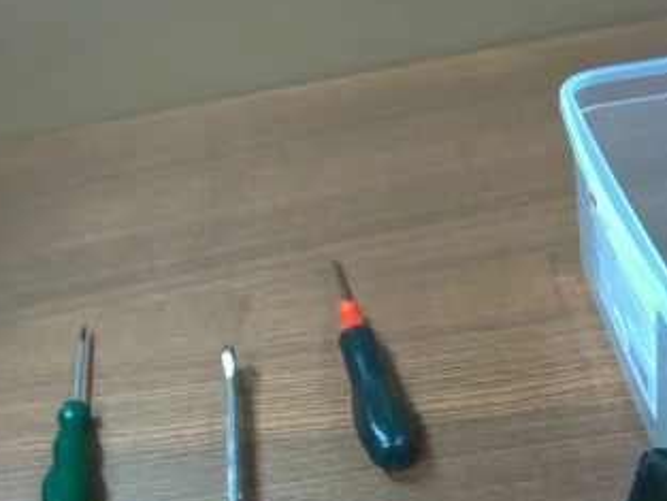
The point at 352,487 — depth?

Approximately 27.9 centimetres.

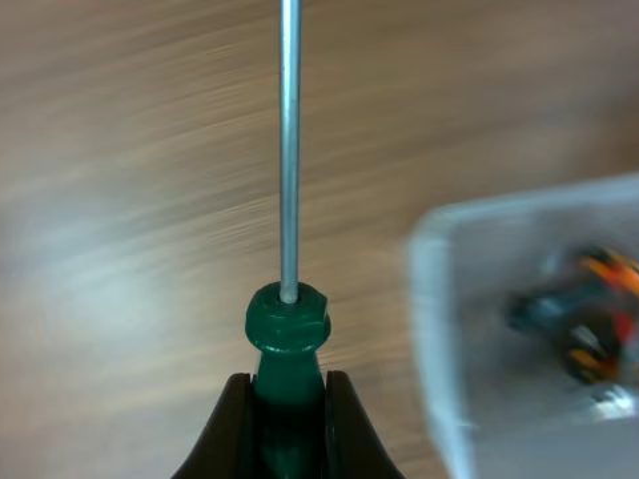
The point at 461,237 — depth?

Approximately 34.1 centimetres.

